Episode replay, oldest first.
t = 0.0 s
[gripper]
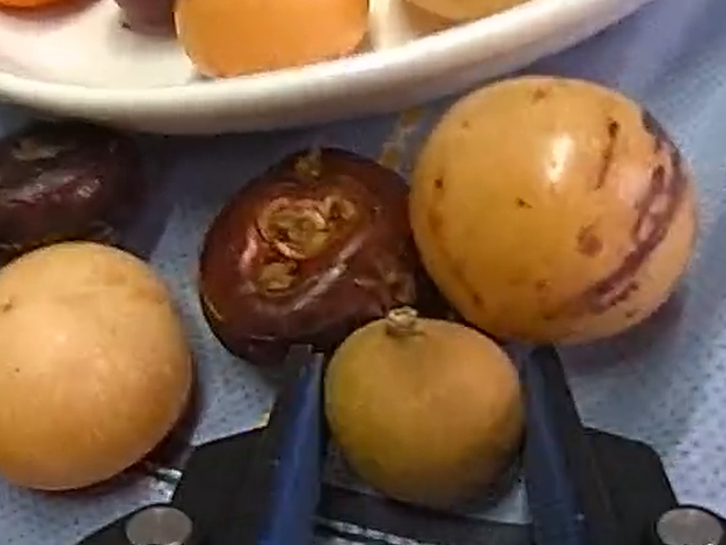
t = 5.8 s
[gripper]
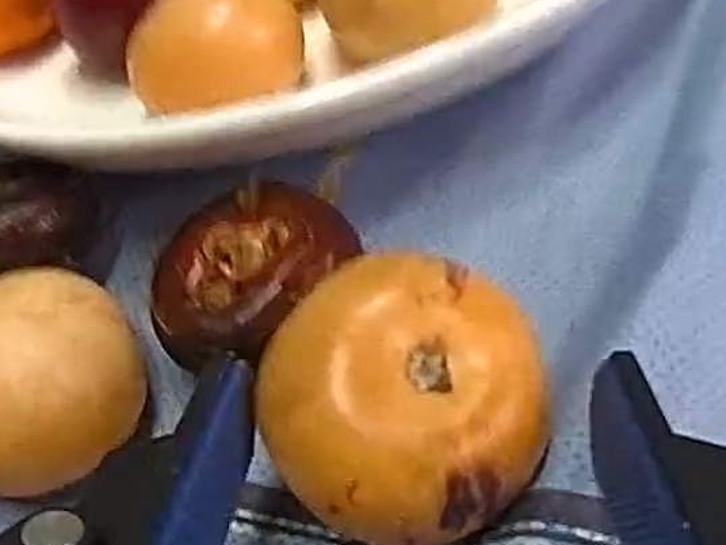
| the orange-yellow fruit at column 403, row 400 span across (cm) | 4.4 |
